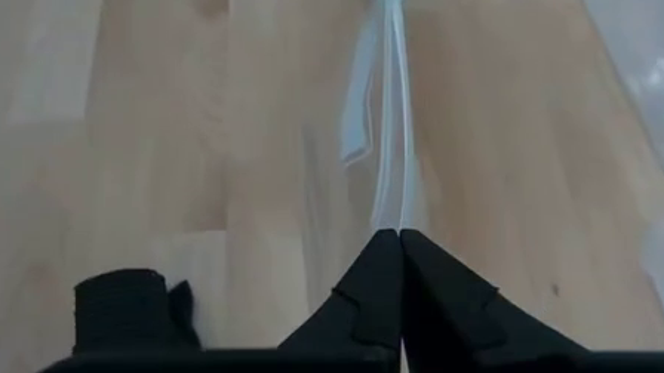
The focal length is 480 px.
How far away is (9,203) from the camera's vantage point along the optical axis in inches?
10.61

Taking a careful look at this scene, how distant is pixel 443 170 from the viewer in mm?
301

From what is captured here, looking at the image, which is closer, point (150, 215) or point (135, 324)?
point (135, 324)

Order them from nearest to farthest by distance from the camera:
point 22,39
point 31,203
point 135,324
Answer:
1. point 135,324
2. point 31,203
3. point 22,39

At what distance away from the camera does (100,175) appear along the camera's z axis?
28.0 cm

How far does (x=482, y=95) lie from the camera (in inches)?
12.89

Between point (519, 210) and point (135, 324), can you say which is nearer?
point (135, 324)

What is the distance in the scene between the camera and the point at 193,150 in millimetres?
292

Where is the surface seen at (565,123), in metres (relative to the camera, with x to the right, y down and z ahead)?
(0.162, -0.044, 0.325)

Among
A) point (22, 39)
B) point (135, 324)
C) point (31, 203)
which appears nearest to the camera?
point (135, 324)

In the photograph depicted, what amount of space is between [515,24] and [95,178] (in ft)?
1.014

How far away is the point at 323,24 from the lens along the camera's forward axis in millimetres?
340

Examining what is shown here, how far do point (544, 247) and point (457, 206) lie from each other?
5.8 cm

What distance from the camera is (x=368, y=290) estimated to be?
7.4cm

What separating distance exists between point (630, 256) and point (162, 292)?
0.886 feet

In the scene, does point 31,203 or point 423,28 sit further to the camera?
point 423,28

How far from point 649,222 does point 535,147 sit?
8.6 cm

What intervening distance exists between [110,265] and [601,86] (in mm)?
344

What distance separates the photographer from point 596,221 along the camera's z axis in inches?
11.71

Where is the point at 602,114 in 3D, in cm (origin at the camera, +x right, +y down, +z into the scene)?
(19.2, -5.1, 33.1)

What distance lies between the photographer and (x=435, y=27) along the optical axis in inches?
13.72

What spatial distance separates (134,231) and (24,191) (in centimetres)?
6.6

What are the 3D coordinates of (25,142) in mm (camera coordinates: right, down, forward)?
(-177, -26, 284)
